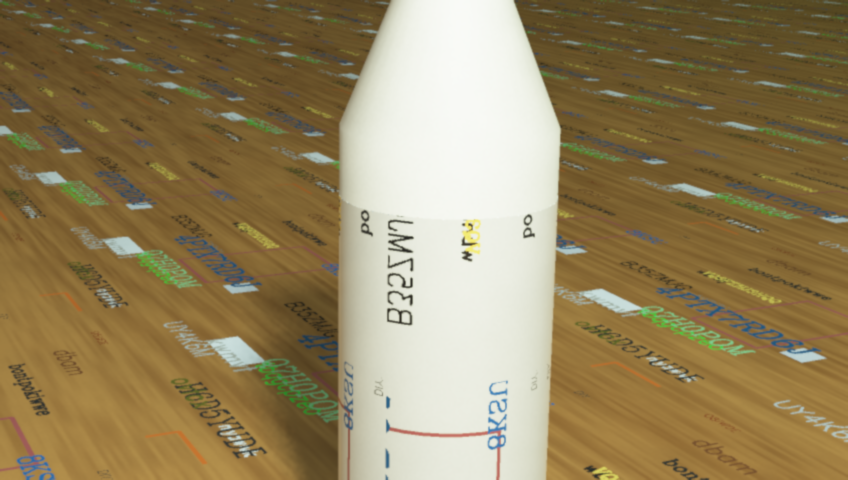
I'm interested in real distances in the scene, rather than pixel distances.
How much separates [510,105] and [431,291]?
46 millimetres

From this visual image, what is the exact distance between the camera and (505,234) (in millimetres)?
317

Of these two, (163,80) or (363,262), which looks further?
(163,80)

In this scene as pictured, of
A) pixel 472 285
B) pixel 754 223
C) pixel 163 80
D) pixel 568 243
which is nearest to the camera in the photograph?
pixel 472 285

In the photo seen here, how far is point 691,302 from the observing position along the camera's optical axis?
0.594 m

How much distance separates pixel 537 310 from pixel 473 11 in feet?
0.235

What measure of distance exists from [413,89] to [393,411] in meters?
0.076

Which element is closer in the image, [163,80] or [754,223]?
[754,223]

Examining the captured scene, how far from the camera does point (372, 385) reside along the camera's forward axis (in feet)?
1.082

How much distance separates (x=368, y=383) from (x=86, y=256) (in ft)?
1.145

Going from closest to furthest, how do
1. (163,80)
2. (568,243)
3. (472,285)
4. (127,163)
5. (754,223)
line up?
(472,285), (568,243), (754,223), (127,163), (163,80)

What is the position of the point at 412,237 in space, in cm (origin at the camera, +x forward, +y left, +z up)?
(31.5, 0.3, 0.1)

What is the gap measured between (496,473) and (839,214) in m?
0.478

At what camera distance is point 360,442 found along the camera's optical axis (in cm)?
33.6

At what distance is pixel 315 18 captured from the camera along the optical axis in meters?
1.737

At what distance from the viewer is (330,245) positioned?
67.5 cm

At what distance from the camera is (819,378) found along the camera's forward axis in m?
0.505

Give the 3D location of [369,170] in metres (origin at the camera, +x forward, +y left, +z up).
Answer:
(0.318, 0.012, 0.016)

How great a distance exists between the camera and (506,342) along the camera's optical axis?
12.77 inches

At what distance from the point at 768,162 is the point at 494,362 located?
61.0cm

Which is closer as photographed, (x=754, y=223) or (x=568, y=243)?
(x=568, y=243)

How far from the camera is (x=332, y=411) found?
466mm

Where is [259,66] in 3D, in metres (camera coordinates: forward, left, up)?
(1.296, 0.152, 0.161)
